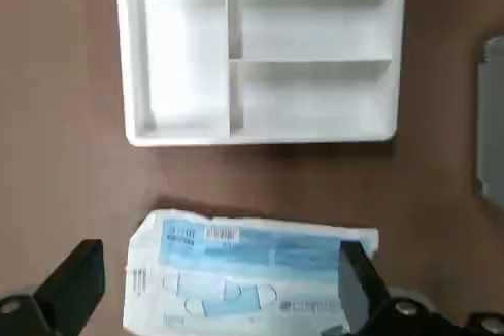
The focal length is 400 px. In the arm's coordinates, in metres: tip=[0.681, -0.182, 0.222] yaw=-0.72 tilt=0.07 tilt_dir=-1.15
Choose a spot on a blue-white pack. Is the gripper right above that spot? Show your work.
Blue-white pack: at (248, 280)
Going straight down, the gripper lands at: (224, 140)
Error right in the image ≈ 0.021 m
Error up in the image ≈ -0.145 m
Image right, in the arm's axes = (cos(yaw), sin(yaw)) = (cos(-0.72), sin(-0.72)) = (0.752, -0.659)
Image up, in the arm's axes = (-sin(yaw), cos(yaw)) = (0.659, 0.752)
Move = error right · image right + error up · image up = 0.021 · (0.752, -0.659) + (-0.145) · (0.659, 0.752) = (-0.080, -0.123) m
Goal = tip + move = (0.681, -0.182) + (-0.080, -0.123) = (0.601, -0.305) m
Distance to move = √((-0.080)² + (-0.123)²) = 0.147 m
Lined up (within 0.02 m)? 0.147 ≥ 0.02, so no
